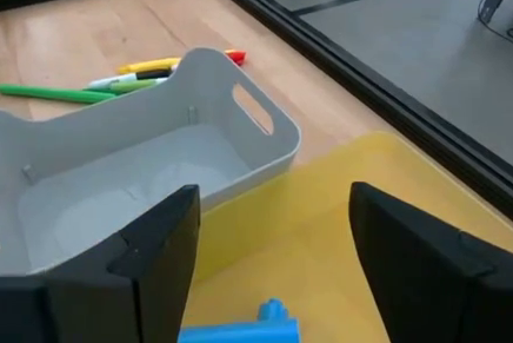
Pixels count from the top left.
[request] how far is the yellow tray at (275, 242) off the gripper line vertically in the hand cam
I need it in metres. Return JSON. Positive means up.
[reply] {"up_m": -0.116}
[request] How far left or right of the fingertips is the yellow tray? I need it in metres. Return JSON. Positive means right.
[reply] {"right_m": 0.019}
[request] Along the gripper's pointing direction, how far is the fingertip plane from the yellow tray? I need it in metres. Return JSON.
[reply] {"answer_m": 0.137}
